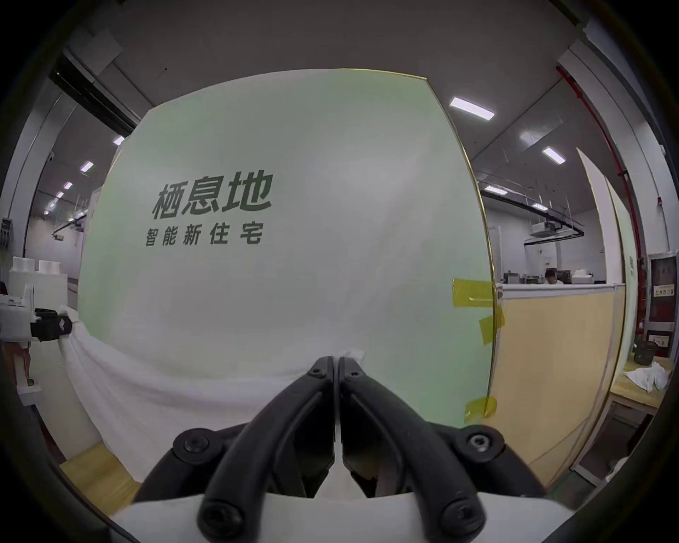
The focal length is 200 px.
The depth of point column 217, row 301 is 29 centimeters.
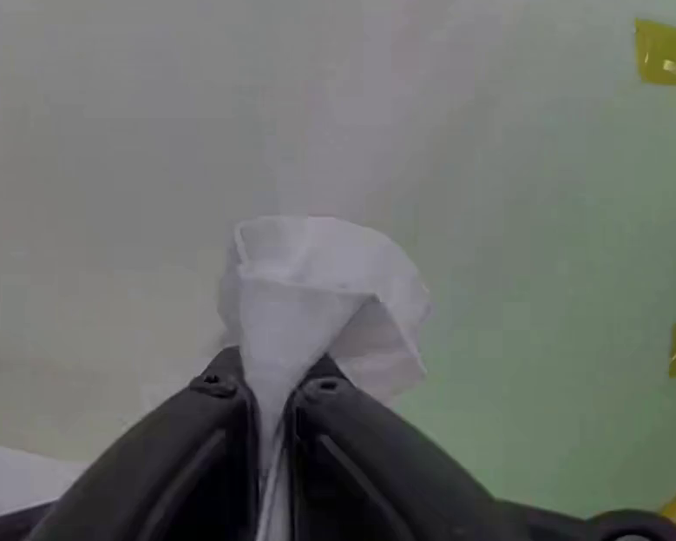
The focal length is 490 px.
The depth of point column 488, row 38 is 29 centimeters.
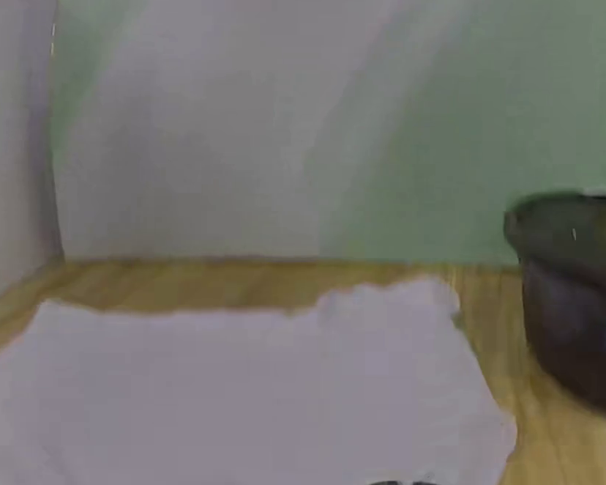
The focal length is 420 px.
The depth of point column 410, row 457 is 28 centimeters.
